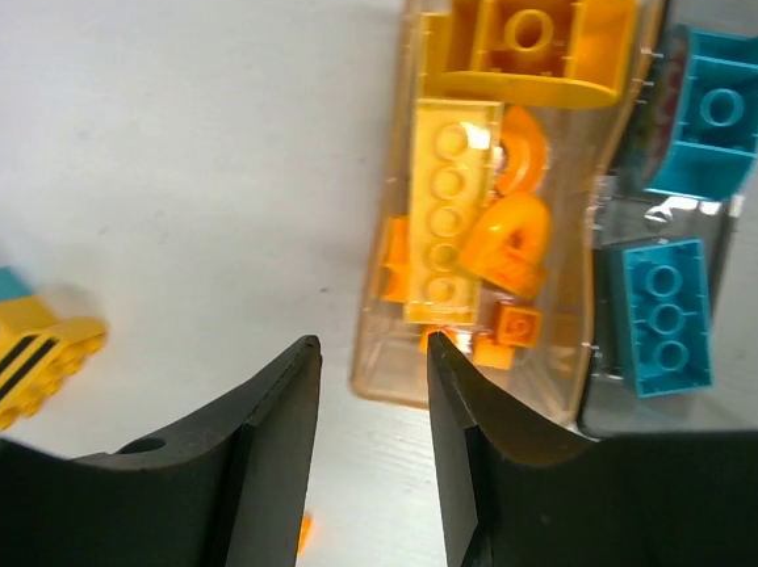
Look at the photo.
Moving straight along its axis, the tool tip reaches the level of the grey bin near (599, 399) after 31 mm.
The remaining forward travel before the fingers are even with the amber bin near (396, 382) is 40 mm.
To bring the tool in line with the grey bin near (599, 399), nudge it right.
